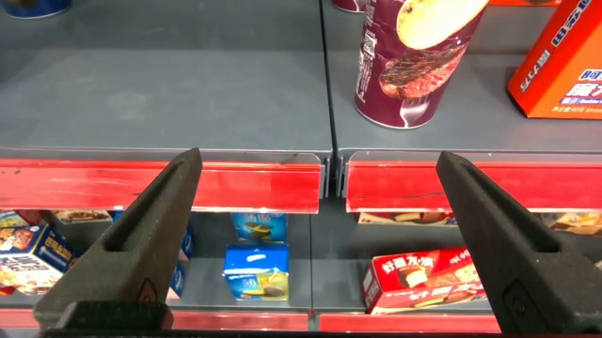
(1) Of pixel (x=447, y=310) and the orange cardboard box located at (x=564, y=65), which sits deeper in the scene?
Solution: Pixel (x=447, y=310)
